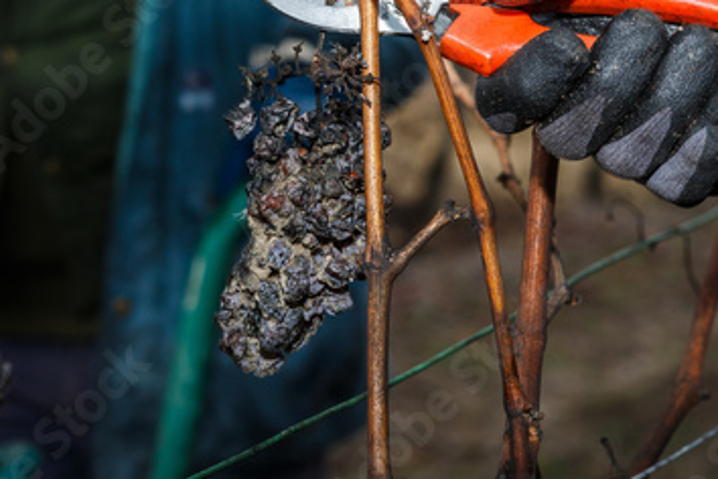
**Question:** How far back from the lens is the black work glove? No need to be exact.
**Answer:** 504 mm

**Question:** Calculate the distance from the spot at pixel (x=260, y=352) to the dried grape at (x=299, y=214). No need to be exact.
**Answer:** 53 mm

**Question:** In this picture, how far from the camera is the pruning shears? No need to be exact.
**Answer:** 533 mm

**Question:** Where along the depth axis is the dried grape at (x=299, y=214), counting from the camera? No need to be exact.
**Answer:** 501 mm

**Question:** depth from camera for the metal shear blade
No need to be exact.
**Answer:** 538 mm

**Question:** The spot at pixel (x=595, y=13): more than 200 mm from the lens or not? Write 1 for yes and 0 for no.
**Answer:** 1

